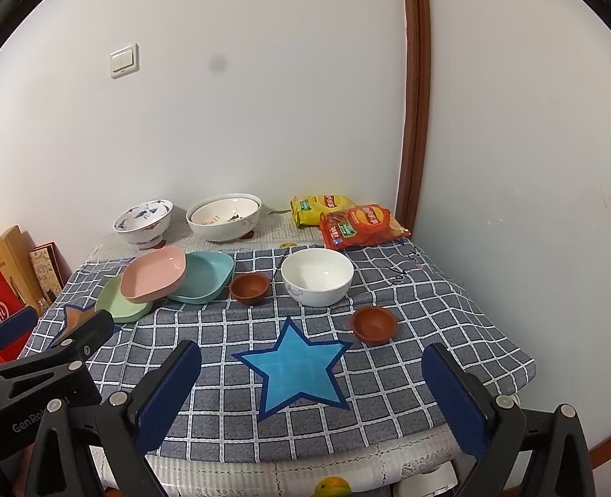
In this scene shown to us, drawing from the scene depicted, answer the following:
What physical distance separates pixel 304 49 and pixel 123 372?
0.811 metres

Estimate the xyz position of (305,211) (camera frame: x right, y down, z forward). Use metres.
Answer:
(0.001, -0.092, 0.661)

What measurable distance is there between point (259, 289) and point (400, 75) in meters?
0.703

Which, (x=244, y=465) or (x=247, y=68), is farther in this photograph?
(x=247, y=68)

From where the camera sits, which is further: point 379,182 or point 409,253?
point 379,182

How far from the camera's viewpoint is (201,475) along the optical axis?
0.675ft

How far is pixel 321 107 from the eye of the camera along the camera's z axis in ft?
2.147

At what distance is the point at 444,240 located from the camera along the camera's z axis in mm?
659

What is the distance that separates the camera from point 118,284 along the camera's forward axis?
47.4cm

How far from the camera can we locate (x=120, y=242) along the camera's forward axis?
2.150ft

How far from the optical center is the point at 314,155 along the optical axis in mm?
723

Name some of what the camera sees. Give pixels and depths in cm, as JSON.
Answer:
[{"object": "table", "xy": [396, 449], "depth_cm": 23.4}, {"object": "blue star", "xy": [296, 364], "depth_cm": 34.7}]

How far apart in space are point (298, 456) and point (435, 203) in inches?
27.17

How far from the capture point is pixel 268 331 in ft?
1.317

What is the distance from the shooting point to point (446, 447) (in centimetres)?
22.6

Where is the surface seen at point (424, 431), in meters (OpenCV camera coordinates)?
(0.147, 0.223, 0.245)

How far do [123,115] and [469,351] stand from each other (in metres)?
0.971
